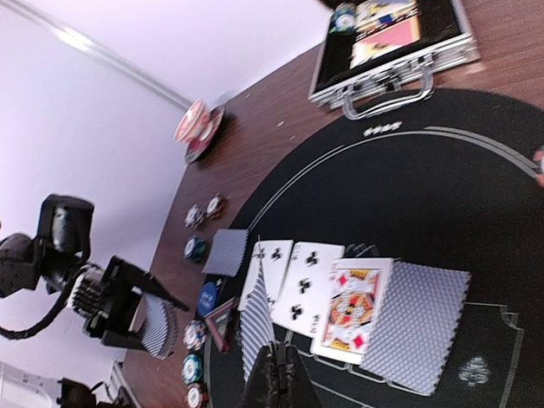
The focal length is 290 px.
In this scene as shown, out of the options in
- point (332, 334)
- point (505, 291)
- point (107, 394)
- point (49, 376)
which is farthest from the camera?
point (107, 394)

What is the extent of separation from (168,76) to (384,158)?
659mm

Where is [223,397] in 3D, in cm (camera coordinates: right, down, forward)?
(-5.5, 21.7, 27.9)

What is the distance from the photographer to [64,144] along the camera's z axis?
1.888 feet

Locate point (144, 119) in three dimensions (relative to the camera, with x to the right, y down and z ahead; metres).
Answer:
(-0.347, -0.229, 0.724)

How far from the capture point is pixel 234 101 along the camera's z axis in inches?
26.15

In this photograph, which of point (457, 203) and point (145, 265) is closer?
point (457, 203)

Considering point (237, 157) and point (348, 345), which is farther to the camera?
point (237, 157)

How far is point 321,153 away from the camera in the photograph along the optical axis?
0.333 meters

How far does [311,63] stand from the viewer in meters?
0.460

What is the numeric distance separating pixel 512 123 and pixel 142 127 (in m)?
0.779

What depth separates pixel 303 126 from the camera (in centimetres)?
39.3

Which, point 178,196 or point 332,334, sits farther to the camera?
point 178,196

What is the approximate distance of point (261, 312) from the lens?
0.404 feet

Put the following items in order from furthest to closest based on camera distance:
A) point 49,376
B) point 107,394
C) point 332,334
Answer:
point 107,394 > point 49,376 > point 332,334

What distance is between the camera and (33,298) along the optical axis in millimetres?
487

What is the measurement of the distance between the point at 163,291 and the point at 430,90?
13.51 inches

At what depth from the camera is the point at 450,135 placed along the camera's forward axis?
0.695 ft

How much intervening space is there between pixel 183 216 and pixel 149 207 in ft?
0.563

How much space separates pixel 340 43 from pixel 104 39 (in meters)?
0.623

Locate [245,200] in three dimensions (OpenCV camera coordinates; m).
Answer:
(-0.038, -0.005, 0.424)

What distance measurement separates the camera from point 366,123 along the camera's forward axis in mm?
296

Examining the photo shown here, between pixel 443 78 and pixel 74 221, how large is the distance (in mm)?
430
